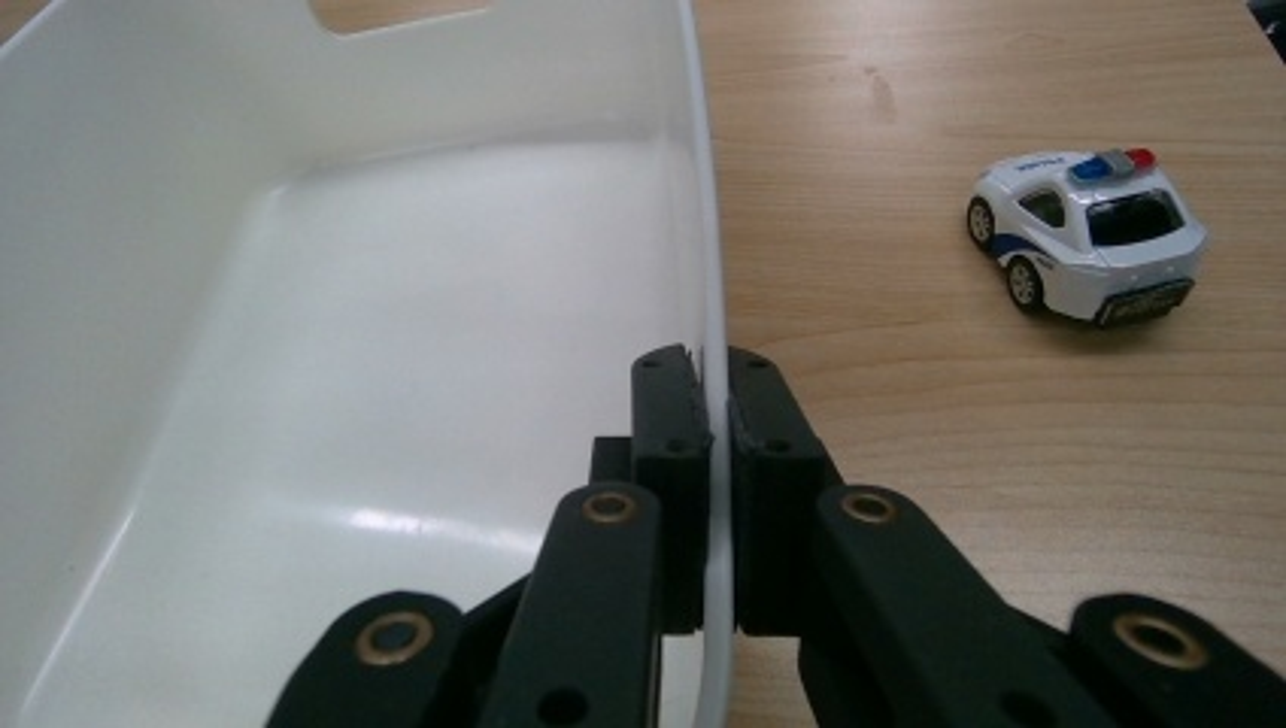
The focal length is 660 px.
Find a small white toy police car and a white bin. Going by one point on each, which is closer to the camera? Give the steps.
Small white toy police car: at (1090, 235), depth ≈ 17.0 cm
White bin: at (359, 241), depth ≈ 26.2 cm
Comparison: 17.0 < 26.2
Closer to the camera: small white toy police car
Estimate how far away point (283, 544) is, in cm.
18.8
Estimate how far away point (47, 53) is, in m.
0.212
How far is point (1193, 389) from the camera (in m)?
0.172
